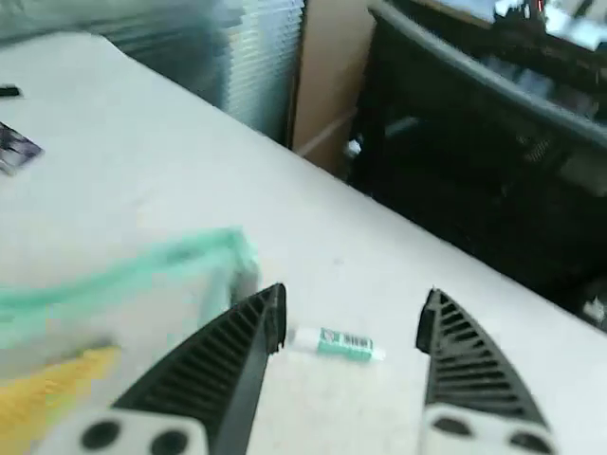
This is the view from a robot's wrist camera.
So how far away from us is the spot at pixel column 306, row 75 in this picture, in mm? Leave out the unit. 1152
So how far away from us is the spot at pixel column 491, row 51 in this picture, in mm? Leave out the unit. 1202
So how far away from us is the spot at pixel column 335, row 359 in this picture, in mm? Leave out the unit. 380
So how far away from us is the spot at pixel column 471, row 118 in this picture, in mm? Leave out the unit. 527
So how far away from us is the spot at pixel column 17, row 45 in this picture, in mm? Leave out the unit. 624
